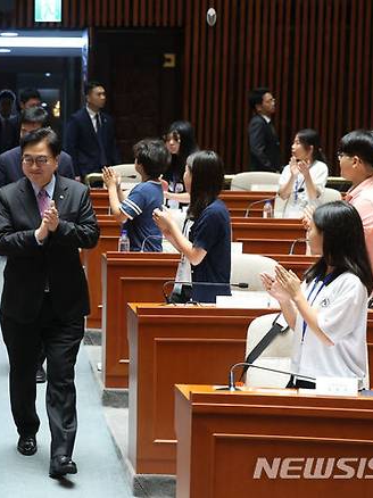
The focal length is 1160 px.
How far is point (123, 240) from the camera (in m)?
6.77
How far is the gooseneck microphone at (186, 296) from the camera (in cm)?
535.2
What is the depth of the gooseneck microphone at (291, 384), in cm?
379.2
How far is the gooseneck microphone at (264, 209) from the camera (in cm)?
936.7
